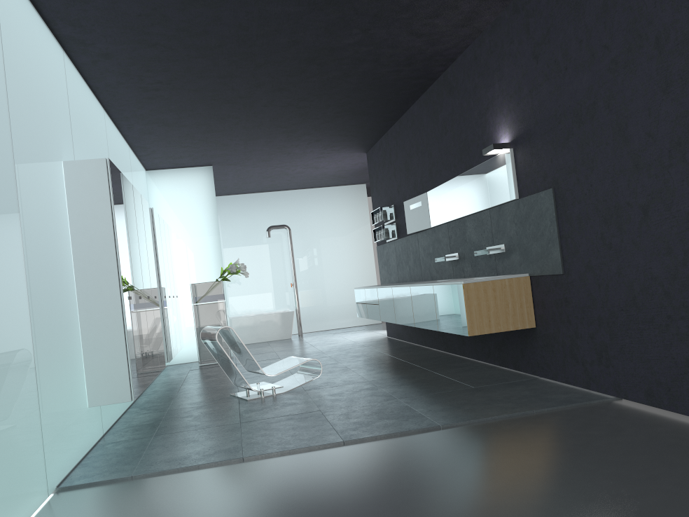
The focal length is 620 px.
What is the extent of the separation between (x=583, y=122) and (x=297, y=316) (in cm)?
1102

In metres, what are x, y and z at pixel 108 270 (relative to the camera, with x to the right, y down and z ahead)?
(-2.13, 0.10, 5.61)

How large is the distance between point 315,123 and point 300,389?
457 cm

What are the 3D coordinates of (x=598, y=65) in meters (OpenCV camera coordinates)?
(2.01, -1.53, 4.93)

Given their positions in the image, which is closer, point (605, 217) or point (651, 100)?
point (651, 100)

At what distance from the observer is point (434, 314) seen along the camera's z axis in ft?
23.6

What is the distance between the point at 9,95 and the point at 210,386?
16.7ft

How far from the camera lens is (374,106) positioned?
941 centimetres

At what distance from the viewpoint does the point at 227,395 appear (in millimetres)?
7542

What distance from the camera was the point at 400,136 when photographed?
1036 centimetres

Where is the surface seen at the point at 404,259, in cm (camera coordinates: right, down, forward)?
(104, 2, 1079)

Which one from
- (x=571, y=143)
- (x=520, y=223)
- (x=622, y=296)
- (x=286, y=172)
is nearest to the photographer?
(x=622, y=296)

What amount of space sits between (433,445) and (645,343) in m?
1.81

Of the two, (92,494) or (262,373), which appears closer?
(92,494)

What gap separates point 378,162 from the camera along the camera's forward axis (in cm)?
1192

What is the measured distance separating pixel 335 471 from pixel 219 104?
584 centimetres

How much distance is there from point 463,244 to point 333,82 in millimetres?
2689

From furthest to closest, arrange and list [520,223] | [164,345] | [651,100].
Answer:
[164,345] > [520,223] > [651,100]

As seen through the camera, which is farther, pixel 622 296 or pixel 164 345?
pixel 164 345

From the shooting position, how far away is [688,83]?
158 inches

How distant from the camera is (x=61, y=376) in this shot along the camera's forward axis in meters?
4.79

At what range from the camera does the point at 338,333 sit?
49.4 feet

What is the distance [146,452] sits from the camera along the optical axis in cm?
510
